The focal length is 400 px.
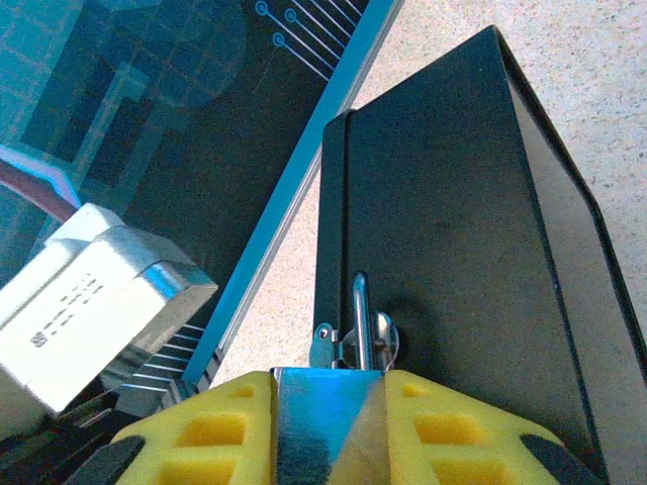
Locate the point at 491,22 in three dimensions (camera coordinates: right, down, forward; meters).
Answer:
(0.165, -0.221, 0.387)

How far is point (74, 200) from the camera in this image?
1.543ft

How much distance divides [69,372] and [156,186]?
462 millimetres

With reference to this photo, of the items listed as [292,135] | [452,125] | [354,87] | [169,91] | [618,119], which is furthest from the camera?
[292,135]

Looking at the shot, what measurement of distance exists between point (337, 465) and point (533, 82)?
0.357 m

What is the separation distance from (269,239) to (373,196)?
426 mm

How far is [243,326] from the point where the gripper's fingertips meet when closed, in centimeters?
44.3

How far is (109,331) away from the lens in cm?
9.3

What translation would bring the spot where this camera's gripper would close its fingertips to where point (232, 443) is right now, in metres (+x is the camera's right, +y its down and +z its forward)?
(-0.017, -0.001, -0.027)

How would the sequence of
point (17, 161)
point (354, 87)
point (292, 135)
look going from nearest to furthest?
1. point (17, 161)
2. point (354, 87)
3. point (292, 135)

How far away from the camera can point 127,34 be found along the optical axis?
44.7cm

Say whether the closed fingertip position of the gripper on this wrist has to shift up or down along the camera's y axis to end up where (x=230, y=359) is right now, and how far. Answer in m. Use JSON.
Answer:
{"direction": "down", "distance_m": 0.111}

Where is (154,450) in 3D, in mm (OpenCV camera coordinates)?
(-26, 31, 60)

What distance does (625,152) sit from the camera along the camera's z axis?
25.8 cm

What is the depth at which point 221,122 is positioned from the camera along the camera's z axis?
0.532 m

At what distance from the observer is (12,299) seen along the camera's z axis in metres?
0.092

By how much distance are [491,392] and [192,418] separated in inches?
2.65

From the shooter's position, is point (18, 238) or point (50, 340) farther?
point (18, 238)

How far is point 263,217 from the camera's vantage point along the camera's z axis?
60.1 cm

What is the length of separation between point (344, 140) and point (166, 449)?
14.8 cm

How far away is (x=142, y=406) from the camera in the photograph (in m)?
0.593

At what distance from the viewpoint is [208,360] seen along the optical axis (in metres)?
0.575

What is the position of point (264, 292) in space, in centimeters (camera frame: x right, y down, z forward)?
(-7.8, 5.9, 50.9)

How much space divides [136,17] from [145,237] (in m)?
0.461

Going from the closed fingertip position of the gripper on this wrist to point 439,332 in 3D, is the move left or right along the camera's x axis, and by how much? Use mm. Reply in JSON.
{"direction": "right", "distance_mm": 30}

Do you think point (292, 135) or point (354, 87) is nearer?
point (354, 87)
